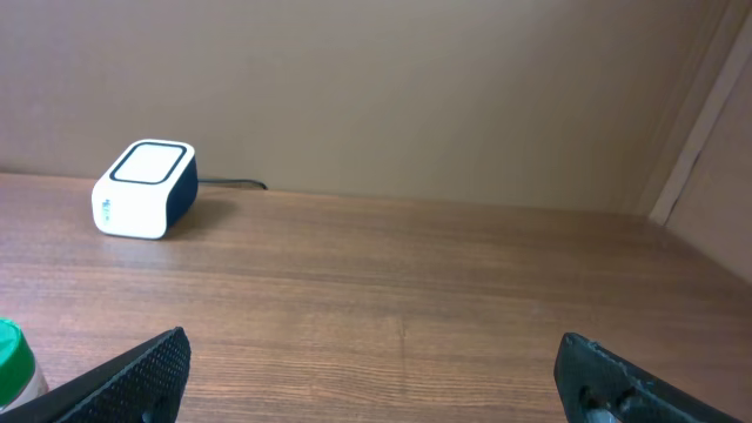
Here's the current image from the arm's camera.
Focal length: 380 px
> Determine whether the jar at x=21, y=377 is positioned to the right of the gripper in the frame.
no
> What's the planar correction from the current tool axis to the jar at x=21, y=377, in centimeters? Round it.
left by 19 and down by 10
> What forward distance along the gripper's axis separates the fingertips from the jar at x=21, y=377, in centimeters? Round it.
8
